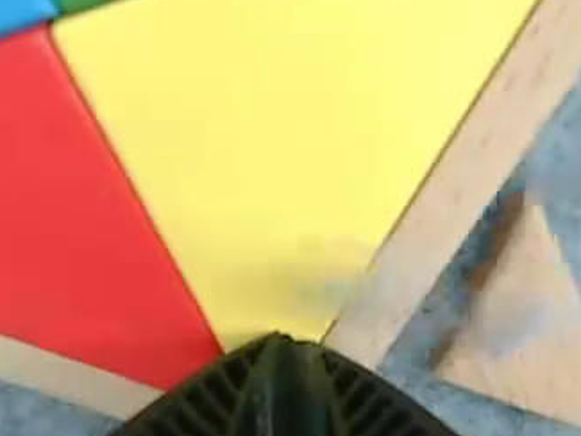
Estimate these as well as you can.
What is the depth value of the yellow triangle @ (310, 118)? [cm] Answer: 10.0
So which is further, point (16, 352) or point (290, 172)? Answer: point (16, 352)
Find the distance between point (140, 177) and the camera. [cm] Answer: 10.6
